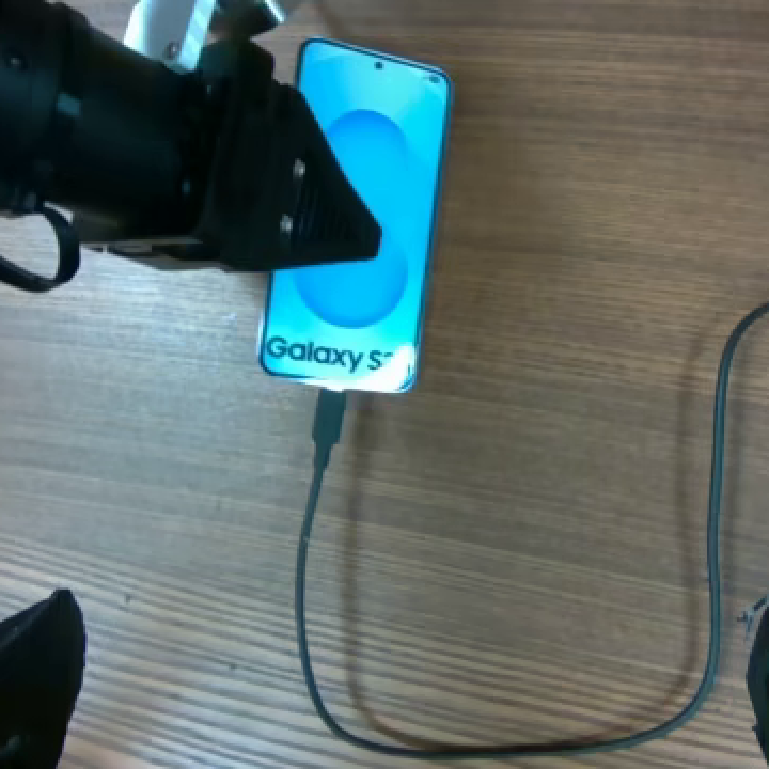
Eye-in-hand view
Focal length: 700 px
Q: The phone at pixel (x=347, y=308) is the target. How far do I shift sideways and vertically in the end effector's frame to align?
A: Left by 3.3 cm; down by 2.8 cm.
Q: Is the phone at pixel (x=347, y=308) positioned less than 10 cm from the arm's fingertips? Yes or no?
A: No.
